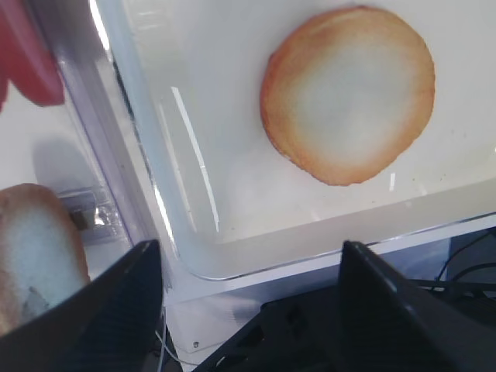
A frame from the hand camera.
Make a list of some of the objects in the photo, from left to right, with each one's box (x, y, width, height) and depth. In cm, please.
1. red plastic object: [0, 0, 64, 106], 11.3 cm
2. round bread bun: [0, 184, 90, 152], 17.4 cm
3. clear plastic container: [0, 0, 157, 277], 20.1 cm
4. white plastic tray: [125, 0, 371, 280], 24.7 cm
5. round bread bun: [260, 6, 175, 179], 21.9 cm

